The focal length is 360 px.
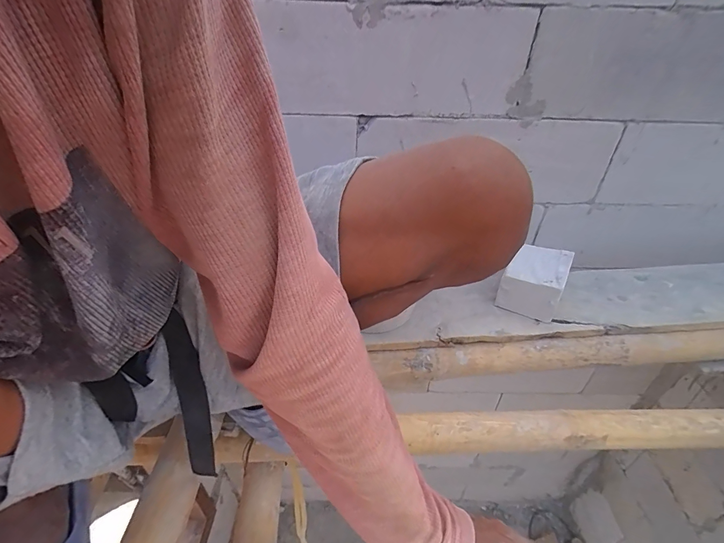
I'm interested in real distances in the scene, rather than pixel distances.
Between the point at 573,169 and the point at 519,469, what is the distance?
1387 mm

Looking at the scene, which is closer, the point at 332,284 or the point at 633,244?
the point at 332,284

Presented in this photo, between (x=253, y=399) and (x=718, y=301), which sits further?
(x=718, y=301)

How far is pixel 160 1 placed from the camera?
138 millimetres

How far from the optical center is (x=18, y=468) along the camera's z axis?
0.216 meters

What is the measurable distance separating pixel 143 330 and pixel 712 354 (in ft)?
2.797

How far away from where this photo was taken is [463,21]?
680 millimetres

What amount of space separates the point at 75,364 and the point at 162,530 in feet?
0.896

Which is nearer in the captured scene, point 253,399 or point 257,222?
point 257,222

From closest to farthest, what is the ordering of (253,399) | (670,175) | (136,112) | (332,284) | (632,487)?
(136,112), (332,284), (253,399), (670,175), (632,487)

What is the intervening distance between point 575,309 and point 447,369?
0.900 feet

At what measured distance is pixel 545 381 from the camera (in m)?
1.218

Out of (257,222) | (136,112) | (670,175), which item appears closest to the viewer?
(136,112)

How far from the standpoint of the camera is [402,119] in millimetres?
785

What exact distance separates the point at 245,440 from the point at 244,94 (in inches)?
19.83

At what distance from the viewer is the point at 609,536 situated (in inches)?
60.58

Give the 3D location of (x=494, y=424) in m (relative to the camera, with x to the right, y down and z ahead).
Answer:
(0.204, 0.237, 0.563)

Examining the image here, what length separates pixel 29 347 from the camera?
7.18 inches

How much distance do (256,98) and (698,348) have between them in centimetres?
79.8

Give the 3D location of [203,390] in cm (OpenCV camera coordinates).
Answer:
(-15.1, 11.3, 34.6)

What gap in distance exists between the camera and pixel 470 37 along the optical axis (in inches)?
27.02

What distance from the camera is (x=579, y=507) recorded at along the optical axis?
167.6cm

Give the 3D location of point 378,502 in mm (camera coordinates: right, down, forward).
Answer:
(14, 190, 298)
